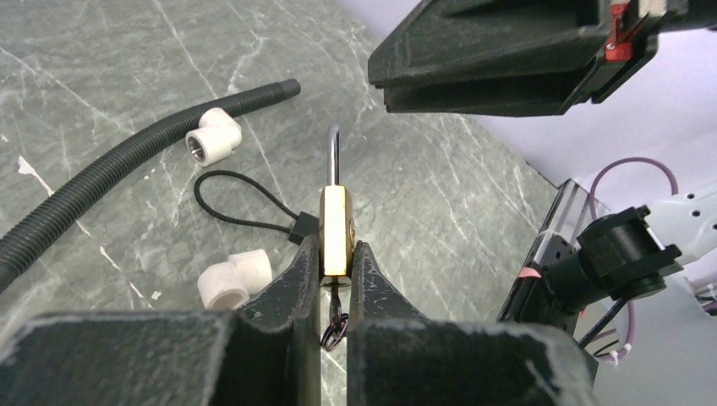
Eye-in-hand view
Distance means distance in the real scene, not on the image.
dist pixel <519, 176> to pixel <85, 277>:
610 millimeters
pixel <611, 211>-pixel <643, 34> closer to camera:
pixel <643, 34>
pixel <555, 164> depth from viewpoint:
693 millimeters
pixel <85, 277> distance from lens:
284 millimeters
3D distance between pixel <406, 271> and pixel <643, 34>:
321 millimeters
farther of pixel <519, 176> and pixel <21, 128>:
pixel <519, 176>
